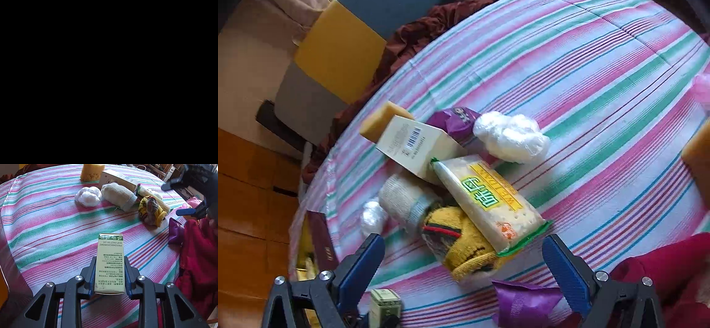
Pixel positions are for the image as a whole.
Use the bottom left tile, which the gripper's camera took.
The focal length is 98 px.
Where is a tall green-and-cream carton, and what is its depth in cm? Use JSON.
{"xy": [110, 262], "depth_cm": 9.7}
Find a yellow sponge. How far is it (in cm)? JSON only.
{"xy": [91, 171], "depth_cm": 24.0}
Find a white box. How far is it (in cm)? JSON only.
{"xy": [119, 180], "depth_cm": 22.1}
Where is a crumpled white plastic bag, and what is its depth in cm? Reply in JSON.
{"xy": [87, 195], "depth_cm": 16.3}
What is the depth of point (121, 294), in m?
0.114
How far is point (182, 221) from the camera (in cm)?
29.4
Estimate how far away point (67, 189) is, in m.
0.214
